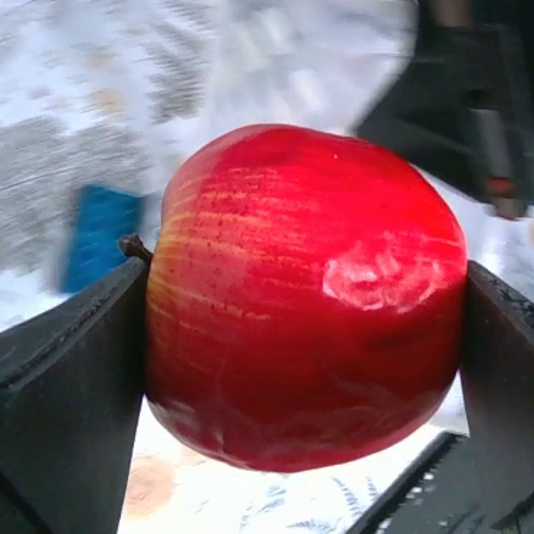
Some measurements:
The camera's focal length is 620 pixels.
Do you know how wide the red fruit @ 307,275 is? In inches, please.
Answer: Just about 2.4 inches.
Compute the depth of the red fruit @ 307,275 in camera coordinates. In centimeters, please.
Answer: I'd say 10.8 centimeters.
